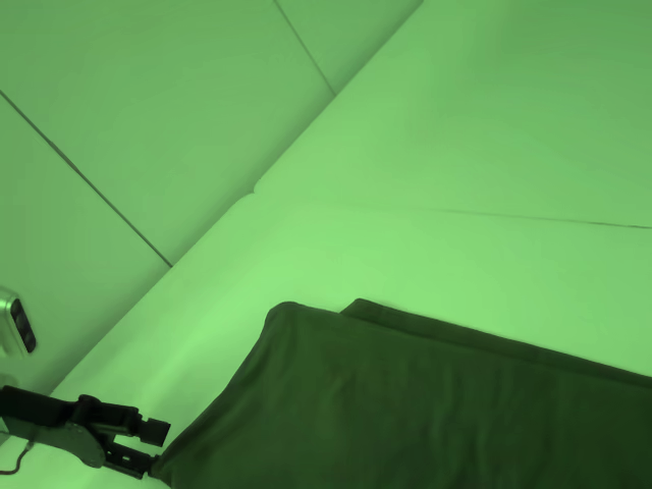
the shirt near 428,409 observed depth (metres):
0.417
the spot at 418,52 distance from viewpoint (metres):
0.900
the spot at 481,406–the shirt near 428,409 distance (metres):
0.039
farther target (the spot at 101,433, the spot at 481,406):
spot at 101,433
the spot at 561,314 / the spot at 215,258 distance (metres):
0.490
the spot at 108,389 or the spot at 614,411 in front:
spot at 614,411
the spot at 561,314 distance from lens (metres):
0.410
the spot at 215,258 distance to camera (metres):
0.795
